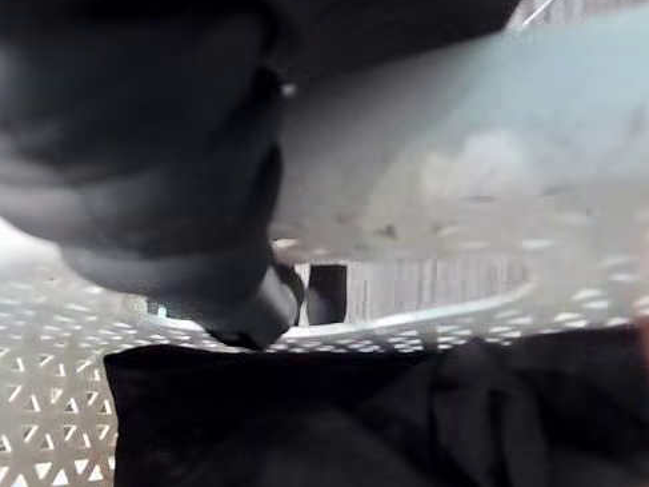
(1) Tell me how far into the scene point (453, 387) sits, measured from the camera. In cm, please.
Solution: Depth: 16.8 centimetres.
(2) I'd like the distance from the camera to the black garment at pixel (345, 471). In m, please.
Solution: About 0.146 metres from the camera.
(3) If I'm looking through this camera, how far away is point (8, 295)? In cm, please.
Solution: The camera is 12.2 centimetres from point (8, 295).
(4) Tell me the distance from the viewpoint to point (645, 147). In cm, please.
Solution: The depth is 5.6 centimetres.
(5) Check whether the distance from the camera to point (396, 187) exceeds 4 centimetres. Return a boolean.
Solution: true
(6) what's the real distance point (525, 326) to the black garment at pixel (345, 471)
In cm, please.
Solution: About 8.8 centimetres, straight-line.
